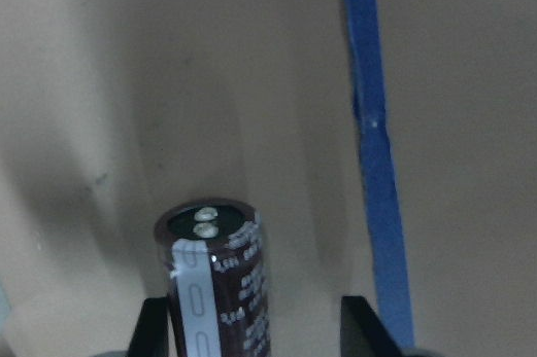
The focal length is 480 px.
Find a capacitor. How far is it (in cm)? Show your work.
Location: (208, 240)
Opposite edges: (170, 305), (266, 287)
Size in the image = sqrt((266 - 170)**2 + (305 - 287)**2) = 98 px
Real size ~ 2.8 cm
Distance = focal length * real size / size in the image = 480 * 2.8 / 98 = 13.7 cm
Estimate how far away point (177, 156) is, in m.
0.15
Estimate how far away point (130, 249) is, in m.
0.16
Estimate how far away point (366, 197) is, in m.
0.15
